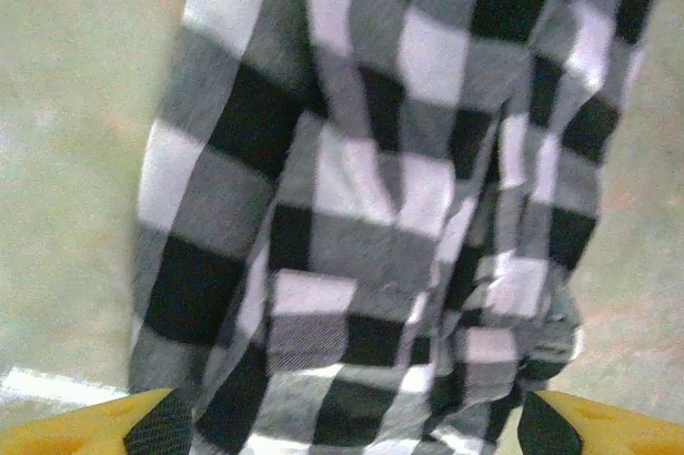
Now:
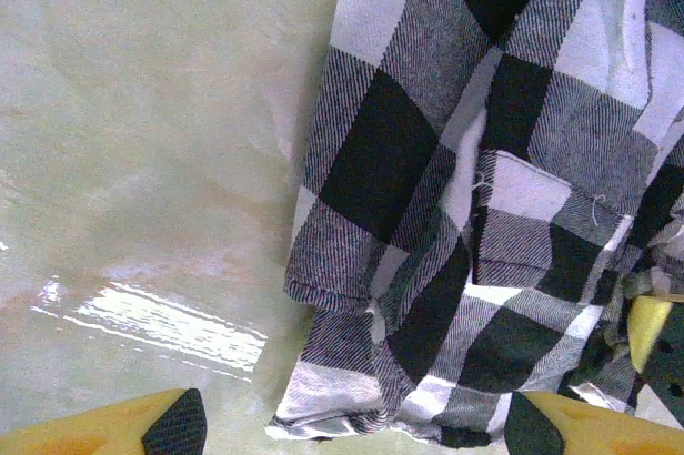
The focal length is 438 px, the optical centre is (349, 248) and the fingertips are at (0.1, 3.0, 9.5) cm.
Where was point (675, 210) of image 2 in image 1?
[476, 279]
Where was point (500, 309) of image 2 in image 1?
[334, 380]
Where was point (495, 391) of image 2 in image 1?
[351, 445]
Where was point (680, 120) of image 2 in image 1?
[454, 214]
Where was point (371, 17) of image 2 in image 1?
[162, 198]
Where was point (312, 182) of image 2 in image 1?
[139, 313]
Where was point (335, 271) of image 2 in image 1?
[162, 375]
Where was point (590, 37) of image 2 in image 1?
[333, 185]
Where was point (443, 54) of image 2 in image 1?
[230, 208]
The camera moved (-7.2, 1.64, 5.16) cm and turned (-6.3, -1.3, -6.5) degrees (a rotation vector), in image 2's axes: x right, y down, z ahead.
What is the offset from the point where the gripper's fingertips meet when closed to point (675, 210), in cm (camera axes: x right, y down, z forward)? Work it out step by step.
Match in image 1: (476, 279)
Lens distortion: small
Without the rotation = (476, 279) rotated by (6.3, 1.3, 6.5) degrees = (485, 246)
Disparity in x = 485 - 675 = -190 px
Pixels from centre = 485 - 349 = 136 px
Depth = (focal length * move right - pixels from centre * move ahead) / disparity = (438 * (-7.2) - 136 * 5.16) / (-190) = (-3153.6 - 701.76) / (-190) = -3855.36 / (-190) = 20.3 cm
Right of the camera: about 15.3 cm
Down from the camera: about -1.8 cm
From the fingertips = (right, down, depth) - fingertips = (15.3, -1.8, 20.3) - (0.1, 3.0, 9.5) = (15.2, -4.8, 10.8) cm
Between the fingers? no
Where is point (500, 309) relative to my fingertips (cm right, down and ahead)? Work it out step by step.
Match in image 1: (334, 380)
Lens distortion: small
Without the rotation = (334, 380) rotated by (6.3, 1.3, 6.5) degrees = (332, 327)
Disparity in x = 332 - 500 = -168 px
Pixels from centre = 332 - 349 = -17 px
Depth = (focal length * move right - pixels from centre * move ahead) / disparity = (438 * (-7.2) - (-17) * 5.16) / (-168) = (-3153.6 - (-87.72)) / (-168) = -3065.88 / (-168) = 18.2 cm
Right of the camera = (x - centre x) * depth / focal length = (500 - 349) * 18.2 / 438 = 6.3 cm
Down from the camera = (y - centre y) * depth / focal length = (309 - 248) * 18.2 / 438 = 2.5 cm
From the fingertips = (right, down, depth) - fingertips = (6.3, 2.5, 18.2) - (0.1, 3.0, 9.5) = (6.2, -0.5, 8.7) cm
Between the fingers? no
